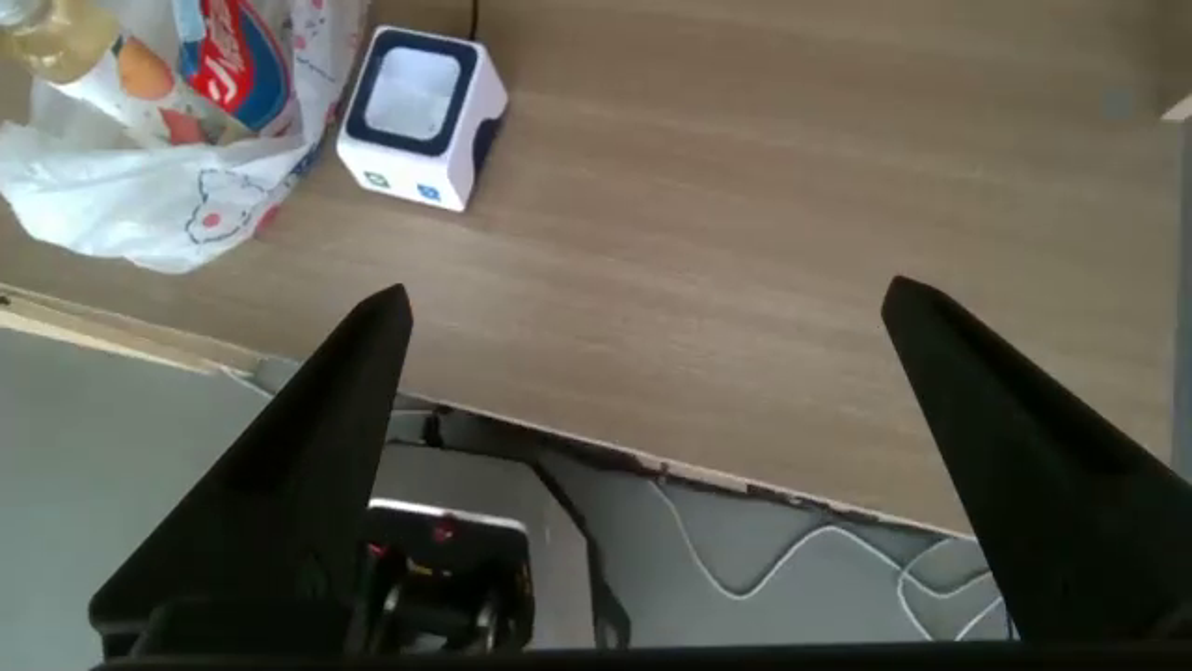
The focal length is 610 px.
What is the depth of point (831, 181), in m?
0.475
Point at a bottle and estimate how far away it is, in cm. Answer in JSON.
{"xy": [64, 36], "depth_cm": 39.7}
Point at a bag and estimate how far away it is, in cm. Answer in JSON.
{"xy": [151, 205], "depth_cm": 44.9}
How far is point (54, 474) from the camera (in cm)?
126.8
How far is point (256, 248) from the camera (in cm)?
50.3
